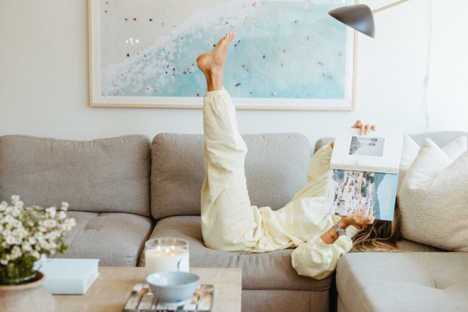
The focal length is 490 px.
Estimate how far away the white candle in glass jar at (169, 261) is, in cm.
135.9
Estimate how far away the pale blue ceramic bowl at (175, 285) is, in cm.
123.7
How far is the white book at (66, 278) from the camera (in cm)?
137.1
